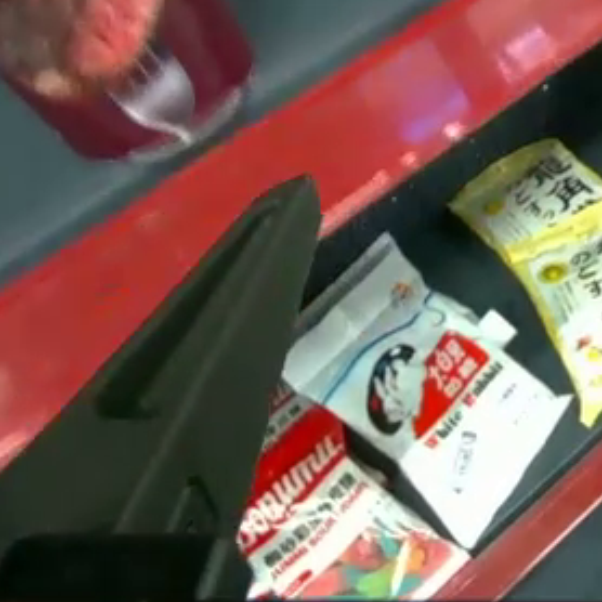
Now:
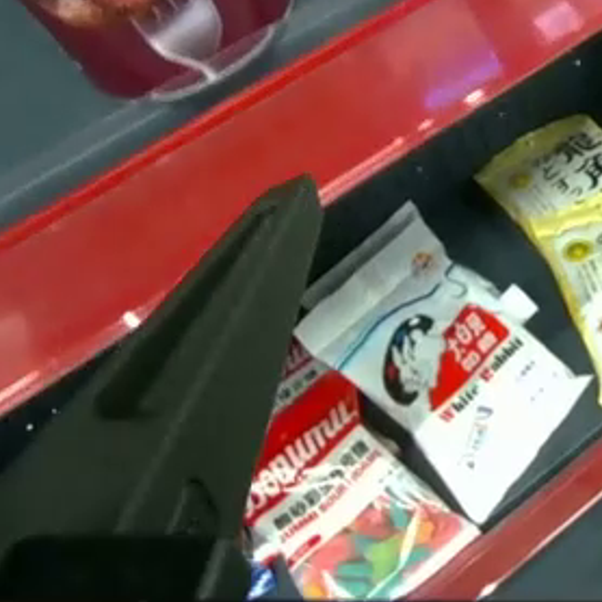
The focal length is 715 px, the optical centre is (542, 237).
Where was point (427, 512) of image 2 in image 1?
[417, 539]
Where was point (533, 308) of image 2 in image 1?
[512, 331]
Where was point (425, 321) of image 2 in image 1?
[406, 350]
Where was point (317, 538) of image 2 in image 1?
[308, 573]
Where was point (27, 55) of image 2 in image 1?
[5, 122]
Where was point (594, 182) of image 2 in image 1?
[566, 205]
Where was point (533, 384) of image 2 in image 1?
[515, 407]
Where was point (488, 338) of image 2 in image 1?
[468, 364]
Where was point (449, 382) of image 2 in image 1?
[432, 409]
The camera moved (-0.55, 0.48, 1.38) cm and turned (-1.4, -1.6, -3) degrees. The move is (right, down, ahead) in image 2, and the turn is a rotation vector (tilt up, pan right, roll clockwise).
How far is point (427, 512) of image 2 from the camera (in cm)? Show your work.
In image 1: (417, 539)
Lens distortion: small
Without the rotation = (417, 539) rotated by (1.4, 1.6, 3) degrees = (424, 511)
Disparity in x = 424 - 427 = -3 px, too small to triangulate
Estimated depth ≈ 52.4 cm
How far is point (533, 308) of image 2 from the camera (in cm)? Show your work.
In image 1: (512, 331)
Lens distortion: small
Without the rotation = (512, 331) rotated by (1.4, 1.6, 3) degrees = (528, 312)
Disparity in x = 528 - 533 = -5 px, too small to triangulate
Estimated depth ≈ 60.4 cm
